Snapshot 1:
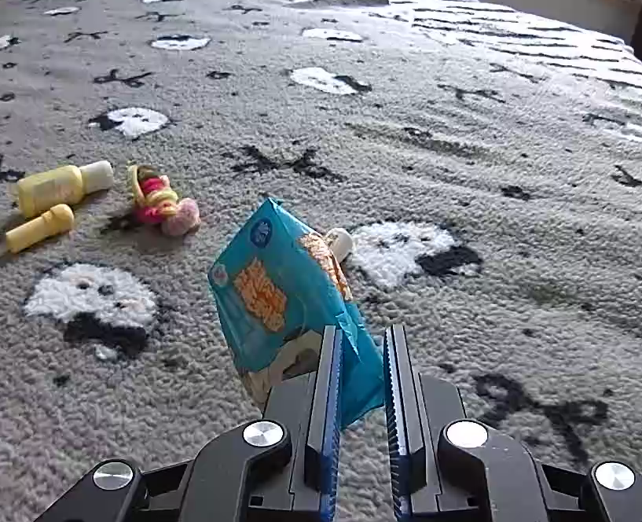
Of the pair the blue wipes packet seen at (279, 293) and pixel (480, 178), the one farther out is pixel (480, 178).
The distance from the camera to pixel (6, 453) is 19.5 cm.
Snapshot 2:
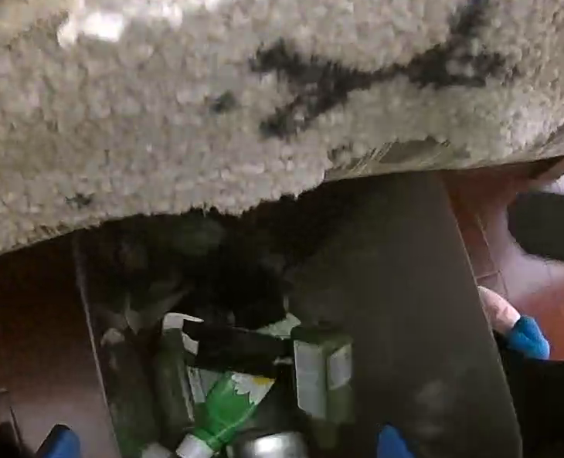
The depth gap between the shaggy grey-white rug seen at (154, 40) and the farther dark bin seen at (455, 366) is 15.0 cm.
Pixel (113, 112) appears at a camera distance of 11.4 cm.
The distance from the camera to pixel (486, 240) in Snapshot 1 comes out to 35.1 cm.
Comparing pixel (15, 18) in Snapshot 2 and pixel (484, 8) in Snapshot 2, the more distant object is pixel (484, 8) in Snapshot 2.
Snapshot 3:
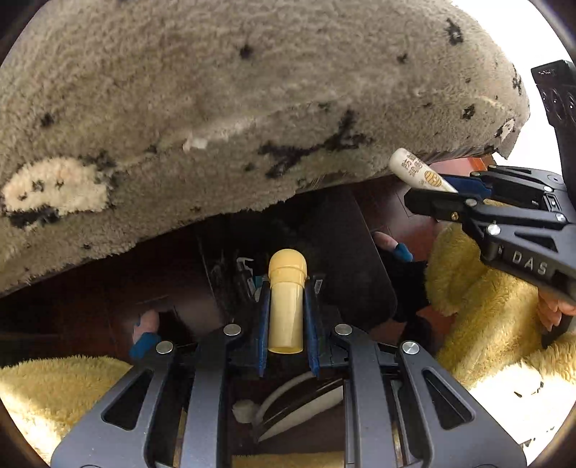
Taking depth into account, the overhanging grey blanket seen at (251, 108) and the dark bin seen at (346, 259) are 23.9 cm apart.
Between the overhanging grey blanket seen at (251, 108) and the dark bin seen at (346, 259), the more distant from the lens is the dark bin.
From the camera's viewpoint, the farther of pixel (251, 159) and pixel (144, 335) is pixel (144, 335).
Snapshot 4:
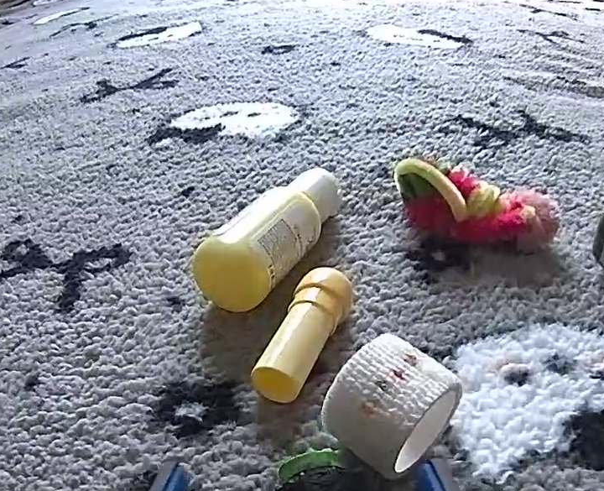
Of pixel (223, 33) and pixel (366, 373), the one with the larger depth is pixel (223, 33).
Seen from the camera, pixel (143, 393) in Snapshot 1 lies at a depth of 24.0 cm.
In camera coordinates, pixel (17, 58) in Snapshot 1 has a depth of 60.1 cm.
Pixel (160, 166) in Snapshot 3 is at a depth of 10.8 cm.
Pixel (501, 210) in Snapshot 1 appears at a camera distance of 37.6 cm.
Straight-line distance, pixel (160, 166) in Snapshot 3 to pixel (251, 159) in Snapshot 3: 6.0 cm.
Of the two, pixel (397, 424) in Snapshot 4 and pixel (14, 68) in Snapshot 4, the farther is pixel (14, 68) in Snapshot 4.
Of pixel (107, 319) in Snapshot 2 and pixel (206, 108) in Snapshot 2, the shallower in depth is pixel (206, 108) in Snapshot 2.
